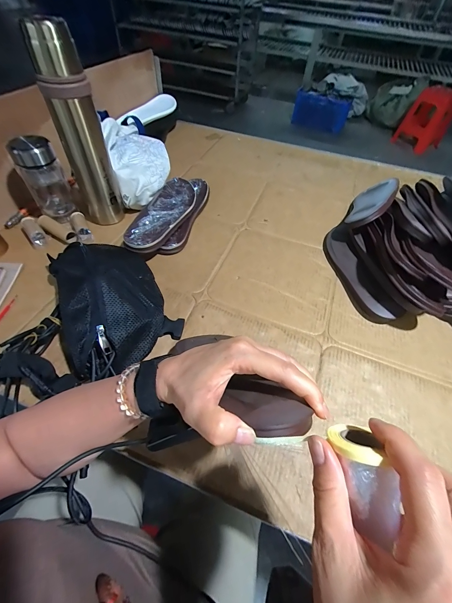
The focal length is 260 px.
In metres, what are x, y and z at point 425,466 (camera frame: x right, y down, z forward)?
(0.106, 0.087, 0.138)

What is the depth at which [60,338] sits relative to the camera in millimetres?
430

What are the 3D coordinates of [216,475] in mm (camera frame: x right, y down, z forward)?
(-12, 224, 334)

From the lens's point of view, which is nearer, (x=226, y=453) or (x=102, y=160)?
(x=226, y=453)

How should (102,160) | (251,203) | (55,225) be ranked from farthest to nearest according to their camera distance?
(251,203)
(55,225)
(102,160)

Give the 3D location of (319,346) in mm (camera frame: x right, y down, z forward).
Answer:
(162, 77, 449)

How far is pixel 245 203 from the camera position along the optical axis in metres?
0.694

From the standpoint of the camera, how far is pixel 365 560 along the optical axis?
5.41 inches

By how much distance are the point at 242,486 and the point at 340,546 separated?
8.47 inches

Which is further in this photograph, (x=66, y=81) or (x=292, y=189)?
(x=292, y=189)

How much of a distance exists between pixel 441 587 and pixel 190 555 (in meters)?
0.390

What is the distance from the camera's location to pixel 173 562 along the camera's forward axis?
0.374m

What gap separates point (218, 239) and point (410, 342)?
438 mm

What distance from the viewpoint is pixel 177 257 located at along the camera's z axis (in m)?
0.574

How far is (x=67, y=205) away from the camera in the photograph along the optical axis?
608mm

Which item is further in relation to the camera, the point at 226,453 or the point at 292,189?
the point at 292,189

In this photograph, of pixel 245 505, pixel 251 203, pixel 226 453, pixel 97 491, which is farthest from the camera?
pixel 251 203

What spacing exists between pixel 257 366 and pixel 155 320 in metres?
0.259

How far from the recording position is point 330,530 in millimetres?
148

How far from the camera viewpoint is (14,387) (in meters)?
0.375

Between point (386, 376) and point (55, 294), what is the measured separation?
59.3 centimetres

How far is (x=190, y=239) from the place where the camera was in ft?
1.986

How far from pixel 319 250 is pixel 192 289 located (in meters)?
0.312
